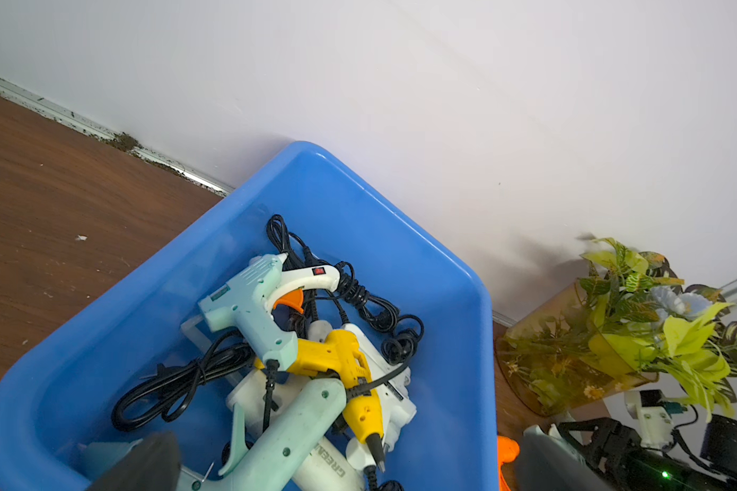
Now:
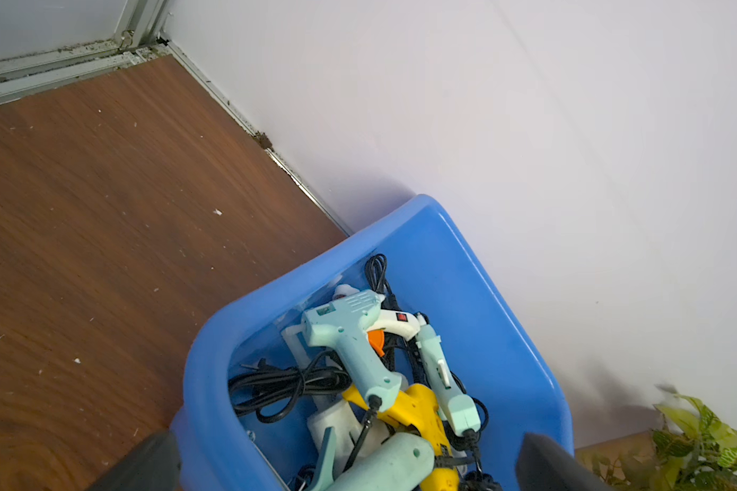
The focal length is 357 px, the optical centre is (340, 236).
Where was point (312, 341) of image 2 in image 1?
[212, 327]
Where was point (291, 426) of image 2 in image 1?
[211, 410]
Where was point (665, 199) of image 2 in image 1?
[523, 65]
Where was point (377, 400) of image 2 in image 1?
[274, 362]
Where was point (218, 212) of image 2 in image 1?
[82, 238]
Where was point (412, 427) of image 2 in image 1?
[329, 370]
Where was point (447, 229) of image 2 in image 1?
[334, 166]
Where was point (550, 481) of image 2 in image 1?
on the gripper
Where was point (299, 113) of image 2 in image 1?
[150, 100]
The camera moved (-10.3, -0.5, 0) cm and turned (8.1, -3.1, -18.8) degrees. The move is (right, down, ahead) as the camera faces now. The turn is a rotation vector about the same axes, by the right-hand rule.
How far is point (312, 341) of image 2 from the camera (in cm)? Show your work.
Same point in image 1: (212, 327)
Lens distortion: small, but non-square pixels can throw off triangulation
Estimated depth ≈ 32.6 cm
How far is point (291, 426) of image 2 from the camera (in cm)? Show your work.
Same point in image 1: (211, 410)
Lens distortion: small, but non-square pixels can throw off triangulation
Estimated depth ≈ 30.3 cm
